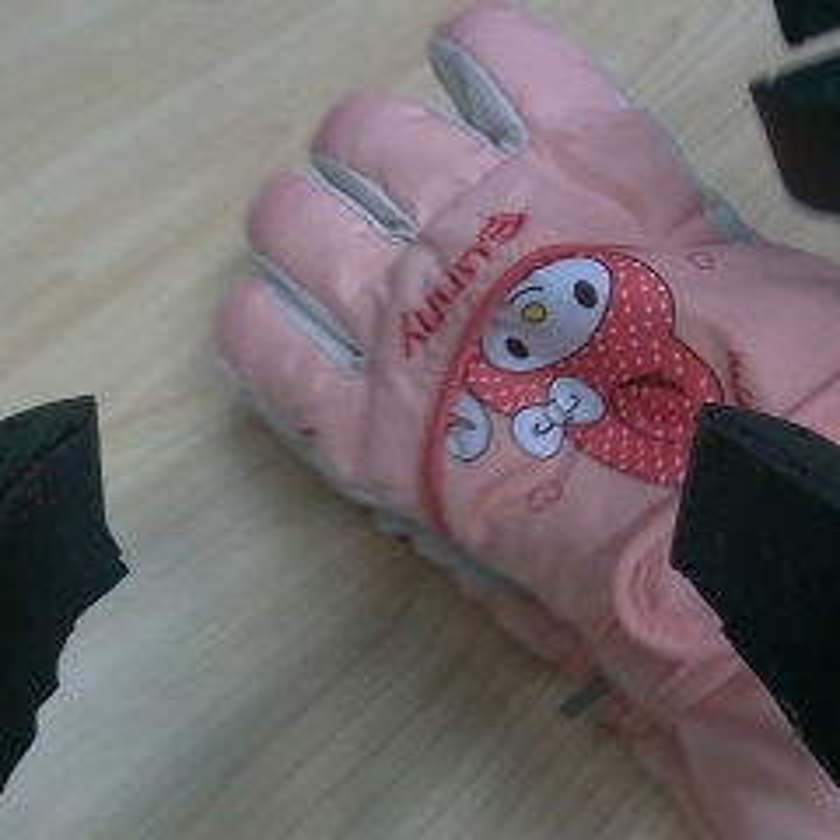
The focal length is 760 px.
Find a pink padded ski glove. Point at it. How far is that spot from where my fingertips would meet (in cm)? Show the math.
Where the fingertips would meet: at (386, 471), depth ≈ 11.4 cm
Pink padded ski glove: at (516, 295), depth ≈ 13.7 cm
Ahead = object depth − fingertip depth = 13.7 − 11.4 = 2.3 cm
Right of the fingertips ≈ 2.5 cm
Down from the fingertips ≈ -3.0 cm
Distance = √(ahead² + right² + down²) = √(2.3² + 2.5² + (-3.0)²) = 4.5 cm
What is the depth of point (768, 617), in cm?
7.8
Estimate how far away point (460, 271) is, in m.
0.144
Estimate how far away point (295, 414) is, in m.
0.170
